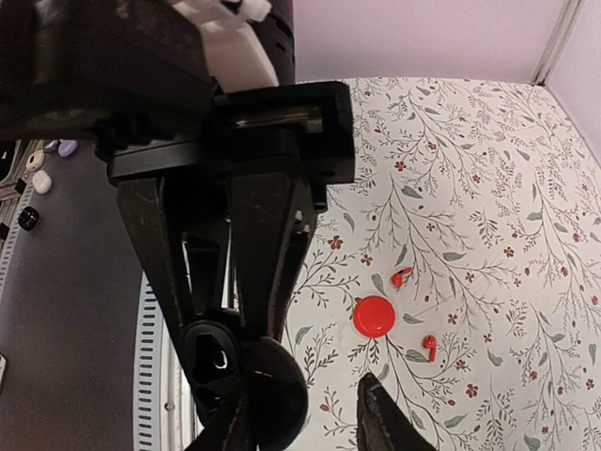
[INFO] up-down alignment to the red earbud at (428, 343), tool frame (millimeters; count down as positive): 180
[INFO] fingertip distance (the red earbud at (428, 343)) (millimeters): 293
